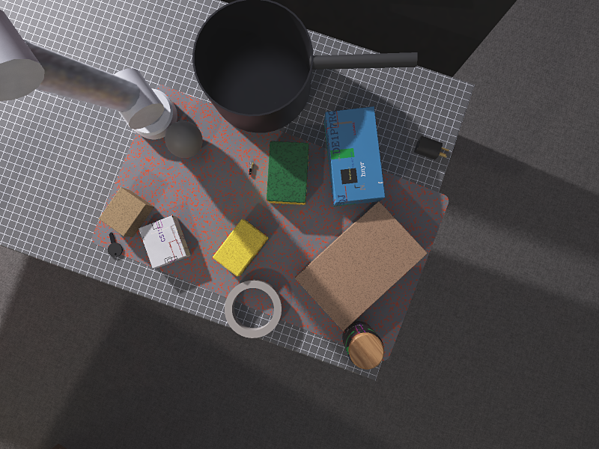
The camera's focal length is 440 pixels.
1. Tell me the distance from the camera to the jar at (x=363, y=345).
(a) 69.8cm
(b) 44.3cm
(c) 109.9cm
a
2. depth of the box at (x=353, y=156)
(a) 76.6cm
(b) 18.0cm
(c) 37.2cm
a
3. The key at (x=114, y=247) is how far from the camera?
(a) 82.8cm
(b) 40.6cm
a
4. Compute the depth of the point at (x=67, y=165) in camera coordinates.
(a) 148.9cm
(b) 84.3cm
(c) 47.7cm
b
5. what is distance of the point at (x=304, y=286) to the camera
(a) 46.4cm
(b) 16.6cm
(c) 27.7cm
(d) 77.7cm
d
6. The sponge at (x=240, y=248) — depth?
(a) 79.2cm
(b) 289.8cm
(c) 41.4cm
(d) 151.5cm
a
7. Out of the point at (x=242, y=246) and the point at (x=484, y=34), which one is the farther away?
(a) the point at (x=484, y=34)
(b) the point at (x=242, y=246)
a
